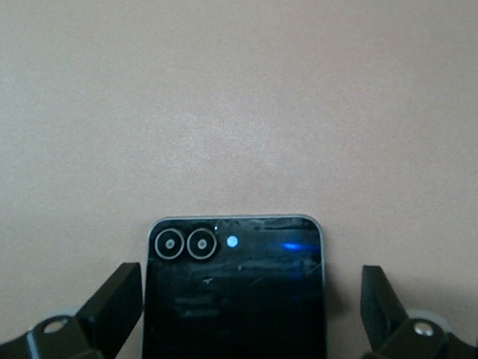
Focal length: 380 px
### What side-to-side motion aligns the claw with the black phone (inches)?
0.3 inches to the left.

